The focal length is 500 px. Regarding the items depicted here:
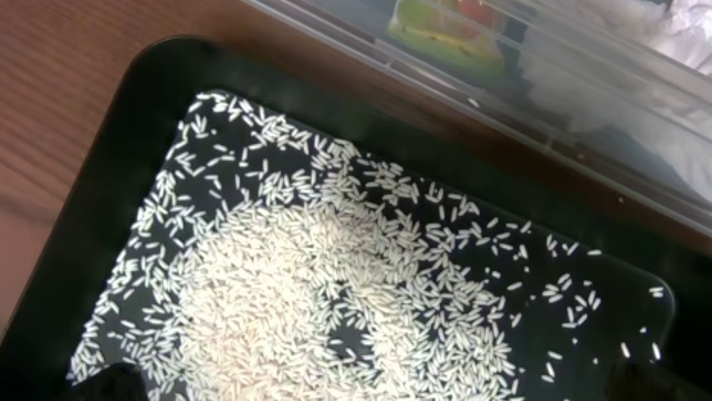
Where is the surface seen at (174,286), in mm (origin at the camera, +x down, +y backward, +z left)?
(40, -232, 84)

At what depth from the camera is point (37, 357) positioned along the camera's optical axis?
8.48 inches

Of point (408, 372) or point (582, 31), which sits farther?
point (408, 372)

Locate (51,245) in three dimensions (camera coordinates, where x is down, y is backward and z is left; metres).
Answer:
(0.018, -0.200, 0.121)

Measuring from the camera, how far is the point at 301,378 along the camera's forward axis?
0.738 feet

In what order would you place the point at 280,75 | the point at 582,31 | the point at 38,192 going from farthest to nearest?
the point at 38,192, the point at 280,75, the point at 582,31

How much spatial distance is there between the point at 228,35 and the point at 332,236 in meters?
0.110

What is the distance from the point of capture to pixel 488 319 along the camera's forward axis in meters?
0.224

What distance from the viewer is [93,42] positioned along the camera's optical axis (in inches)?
9.74

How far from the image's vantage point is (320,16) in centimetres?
23.9

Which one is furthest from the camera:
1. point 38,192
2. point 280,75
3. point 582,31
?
point 38,192

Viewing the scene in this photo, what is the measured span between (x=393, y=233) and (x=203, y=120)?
10.4cm

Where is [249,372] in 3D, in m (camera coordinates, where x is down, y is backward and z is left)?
(0.079, -0.226, 0.048)

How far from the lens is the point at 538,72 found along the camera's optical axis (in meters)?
0.201

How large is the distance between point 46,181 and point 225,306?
0.107 meters

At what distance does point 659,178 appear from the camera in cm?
22.3

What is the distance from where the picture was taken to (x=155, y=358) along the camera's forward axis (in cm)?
23.0

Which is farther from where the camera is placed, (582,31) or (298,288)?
(298,288)

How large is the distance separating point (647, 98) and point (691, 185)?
0.053 meters

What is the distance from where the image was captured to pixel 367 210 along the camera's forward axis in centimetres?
23.0

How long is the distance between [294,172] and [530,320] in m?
0.129

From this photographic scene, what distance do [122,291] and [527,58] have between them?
20.8cm

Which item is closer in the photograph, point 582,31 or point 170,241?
point 582,31
